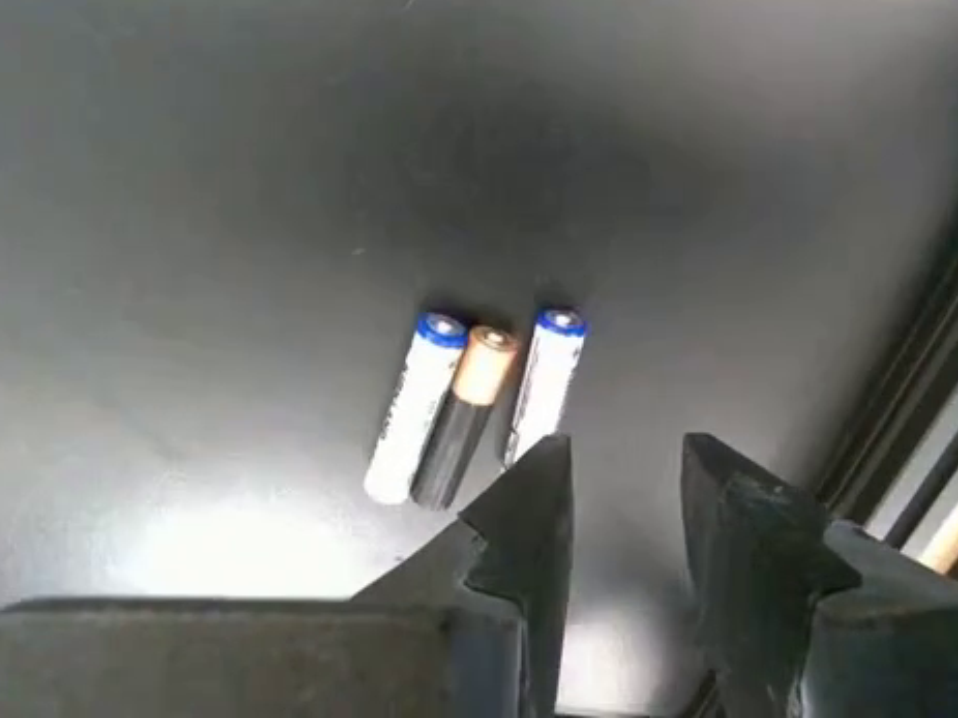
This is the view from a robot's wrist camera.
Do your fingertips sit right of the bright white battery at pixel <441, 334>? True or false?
true
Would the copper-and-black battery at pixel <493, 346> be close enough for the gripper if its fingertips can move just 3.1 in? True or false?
true
